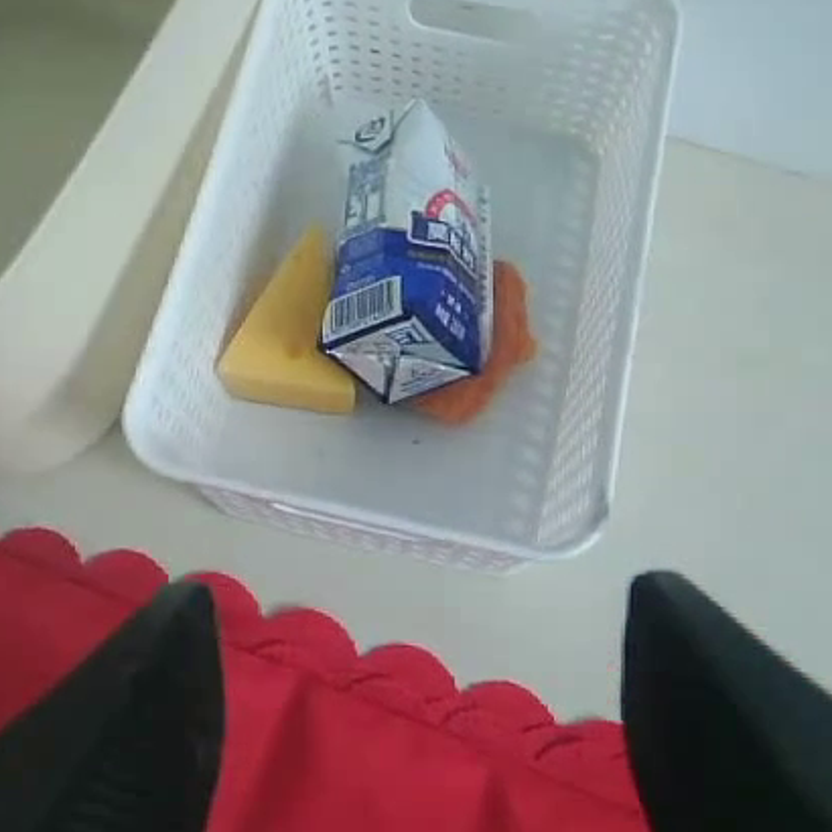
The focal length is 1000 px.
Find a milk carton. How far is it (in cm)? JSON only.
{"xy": [408, 260], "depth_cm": 34.3}
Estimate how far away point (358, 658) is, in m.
0.36
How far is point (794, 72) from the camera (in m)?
0.39
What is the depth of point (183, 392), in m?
0.34
